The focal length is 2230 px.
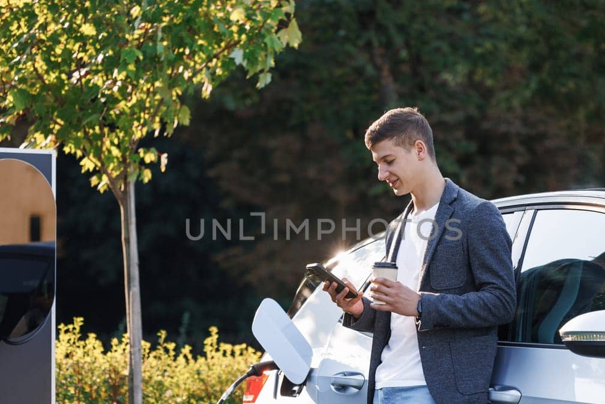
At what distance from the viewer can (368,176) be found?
127ft

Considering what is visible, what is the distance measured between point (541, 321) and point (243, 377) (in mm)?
2559

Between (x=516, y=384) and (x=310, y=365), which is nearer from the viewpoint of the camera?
(x=516, y=384)

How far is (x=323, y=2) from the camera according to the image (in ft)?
115

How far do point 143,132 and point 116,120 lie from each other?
23cm

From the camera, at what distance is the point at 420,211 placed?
7610mm

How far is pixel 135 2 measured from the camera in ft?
38.8

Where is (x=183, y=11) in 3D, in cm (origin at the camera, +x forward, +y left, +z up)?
(1184, 63, 101)

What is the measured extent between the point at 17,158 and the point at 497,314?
236cm

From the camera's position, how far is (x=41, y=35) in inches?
470

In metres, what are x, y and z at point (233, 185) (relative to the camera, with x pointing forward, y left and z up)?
(41.55, 1.28, 0.31)

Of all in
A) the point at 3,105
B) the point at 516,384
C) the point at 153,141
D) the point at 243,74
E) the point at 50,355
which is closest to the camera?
the point at 516,384

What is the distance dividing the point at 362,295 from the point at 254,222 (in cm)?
4053

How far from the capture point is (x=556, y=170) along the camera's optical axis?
3878cm

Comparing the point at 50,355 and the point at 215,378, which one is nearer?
the point at 50,355

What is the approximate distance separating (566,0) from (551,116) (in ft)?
8.24

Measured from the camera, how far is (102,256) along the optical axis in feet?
163

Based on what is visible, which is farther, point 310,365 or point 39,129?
point 39,129

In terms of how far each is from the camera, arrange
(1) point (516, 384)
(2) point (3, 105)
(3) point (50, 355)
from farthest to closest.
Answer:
(2) point (3, 105) > (3) point (50, 355) > (1) point (516, 384)

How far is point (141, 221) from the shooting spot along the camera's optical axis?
5203cm

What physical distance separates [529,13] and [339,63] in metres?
3.62

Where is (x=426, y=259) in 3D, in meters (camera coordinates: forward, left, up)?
(7.42, -0.41, -0.19)

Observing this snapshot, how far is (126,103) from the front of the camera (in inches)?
482
